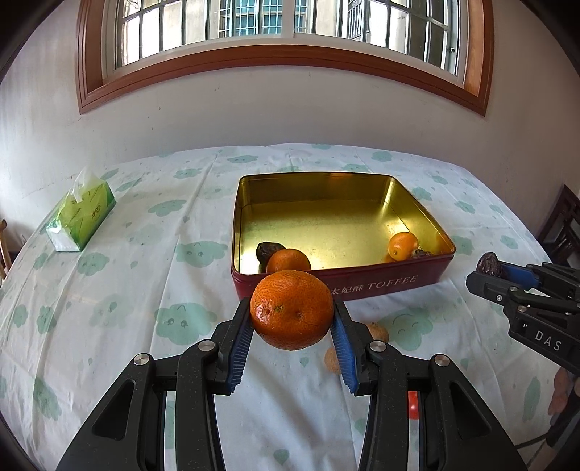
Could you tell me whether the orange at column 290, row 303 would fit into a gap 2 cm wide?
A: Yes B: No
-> B
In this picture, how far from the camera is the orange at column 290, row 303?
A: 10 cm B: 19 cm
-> A
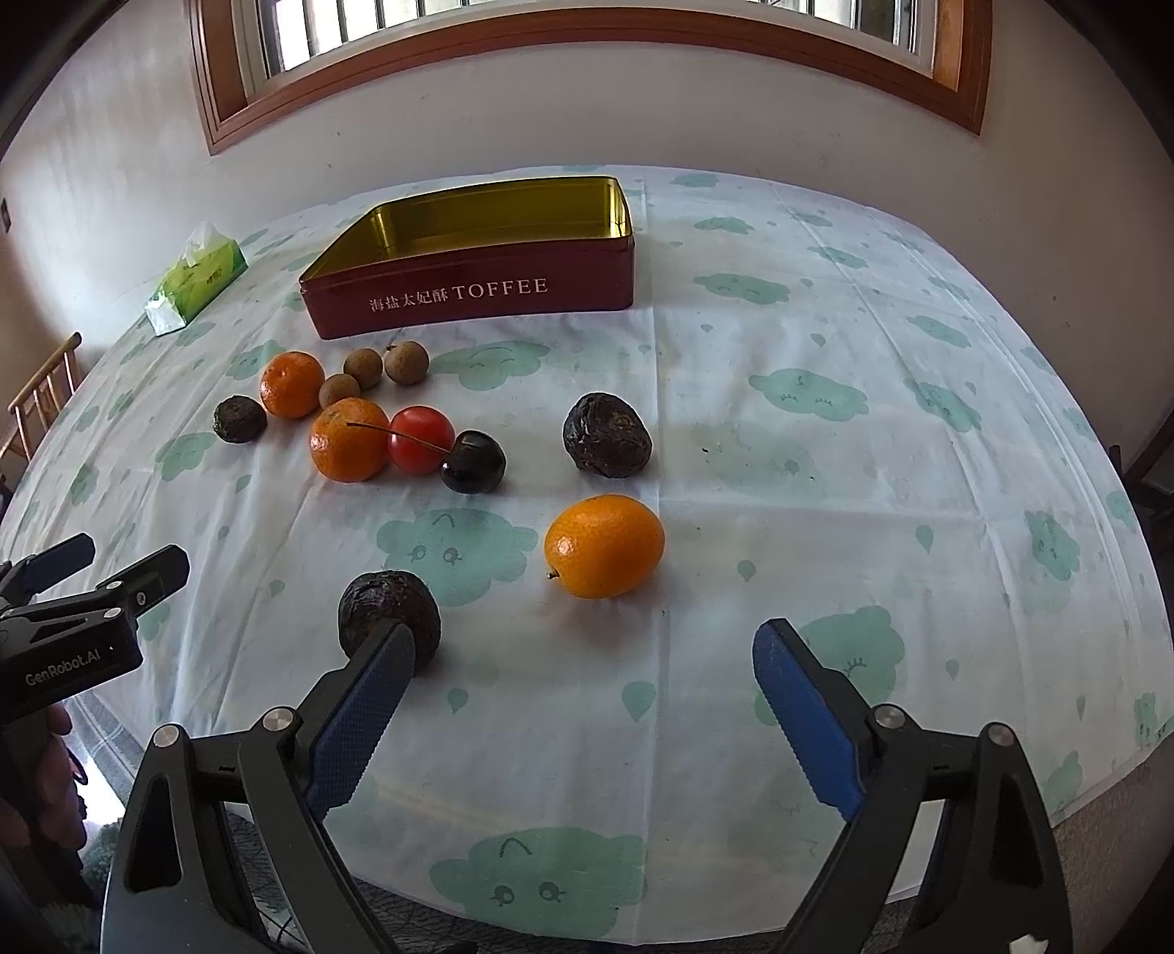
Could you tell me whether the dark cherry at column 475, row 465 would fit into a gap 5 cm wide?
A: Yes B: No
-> A
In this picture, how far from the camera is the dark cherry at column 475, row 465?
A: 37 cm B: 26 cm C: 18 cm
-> C
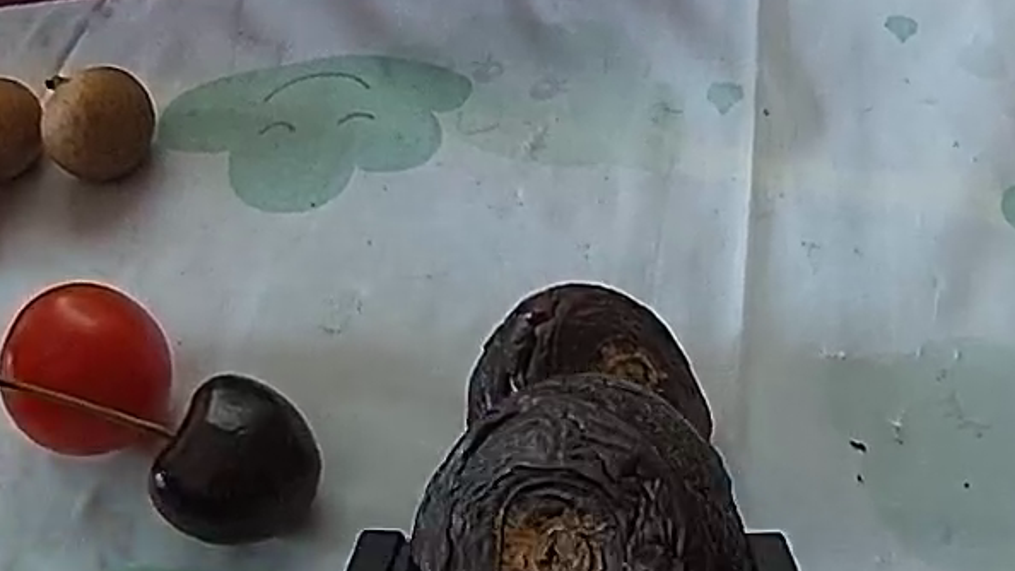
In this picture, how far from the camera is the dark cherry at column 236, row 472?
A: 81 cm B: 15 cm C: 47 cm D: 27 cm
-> B
